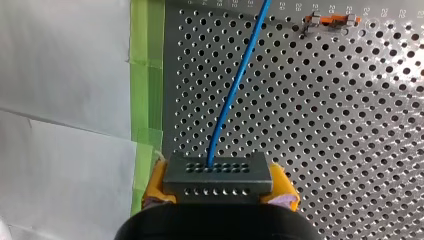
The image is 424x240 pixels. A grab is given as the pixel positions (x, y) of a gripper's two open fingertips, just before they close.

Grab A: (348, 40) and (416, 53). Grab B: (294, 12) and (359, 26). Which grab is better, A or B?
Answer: B

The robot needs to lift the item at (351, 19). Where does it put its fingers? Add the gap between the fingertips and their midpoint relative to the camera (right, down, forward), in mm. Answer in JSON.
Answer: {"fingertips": [[322, 42], [328, 3]], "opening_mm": 31, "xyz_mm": [95, -89, 256]}

